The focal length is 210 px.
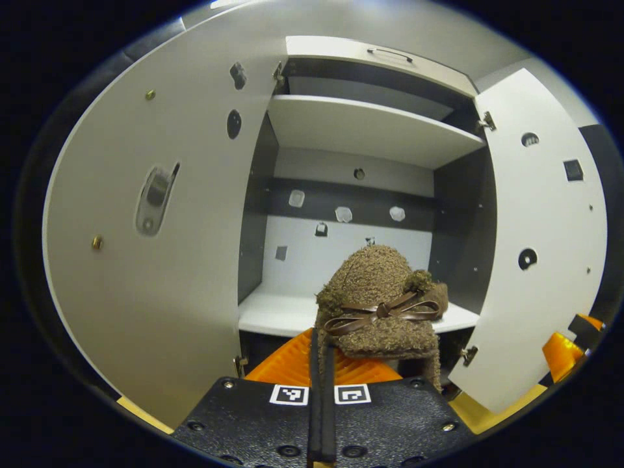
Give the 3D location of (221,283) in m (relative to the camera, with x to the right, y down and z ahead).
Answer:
(-0.108, 0.066, 0.226)

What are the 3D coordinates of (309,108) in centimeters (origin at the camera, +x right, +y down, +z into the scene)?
(-0.8, -27.9, 33.9)

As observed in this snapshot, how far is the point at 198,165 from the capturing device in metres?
0.145

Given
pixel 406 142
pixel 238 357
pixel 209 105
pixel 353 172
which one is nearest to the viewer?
pixel 209 105

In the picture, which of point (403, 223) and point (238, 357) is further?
point (403, 223)

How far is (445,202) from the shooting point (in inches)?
18.99

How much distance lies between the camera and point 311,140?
1.587ft

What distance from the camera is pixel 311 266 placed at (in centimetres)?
54.6

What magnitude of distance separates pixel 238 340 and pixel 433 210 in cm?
61.4

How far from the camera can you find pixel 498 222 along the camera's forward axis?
26.8 cm

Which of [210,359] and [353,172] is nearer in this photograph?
[210,359]

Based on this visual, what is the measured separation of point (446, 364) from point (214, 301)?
505mm

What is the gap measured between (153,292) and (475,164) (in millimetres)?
585

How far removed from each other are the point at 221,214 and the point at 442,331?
386 millimetres

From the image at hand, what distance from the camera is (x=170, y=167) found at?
10.9 cm

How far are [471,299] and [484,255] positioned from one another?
4.43 inches

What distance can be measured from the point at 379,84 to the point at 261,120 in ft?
1.120

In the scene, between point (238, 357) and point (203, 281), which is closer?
point (203, 281)

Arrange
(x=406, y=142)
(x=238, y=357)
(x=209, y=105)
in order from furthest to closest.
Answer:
1. (x=406, y=142)
2. (x=238, y=357)
3. (x=209, y=105)

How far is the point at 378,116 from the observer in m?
0.333

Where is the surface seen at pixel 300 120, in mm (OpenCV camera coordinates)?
(-28, -278, 387)

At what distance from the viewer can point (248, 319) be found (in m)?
0.287

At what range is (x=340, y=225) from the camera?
1.779ft
